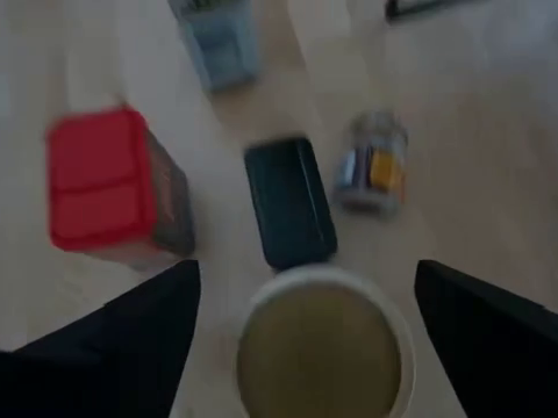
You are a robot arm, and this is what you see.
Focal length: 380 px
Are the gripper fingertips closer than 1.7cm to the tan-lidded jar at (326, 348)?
no

